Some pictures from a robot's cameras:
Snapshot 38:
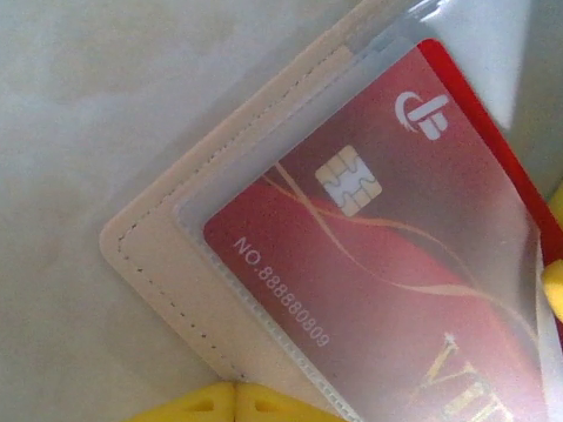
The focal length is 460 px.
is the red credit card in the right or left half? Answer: Right.
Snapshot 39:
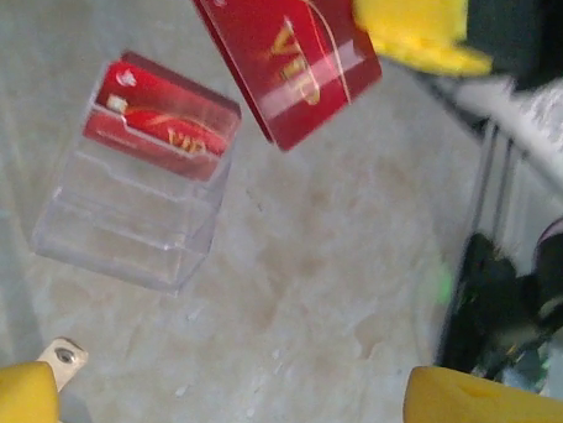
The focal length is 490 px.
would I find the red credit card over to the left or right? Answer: Left.
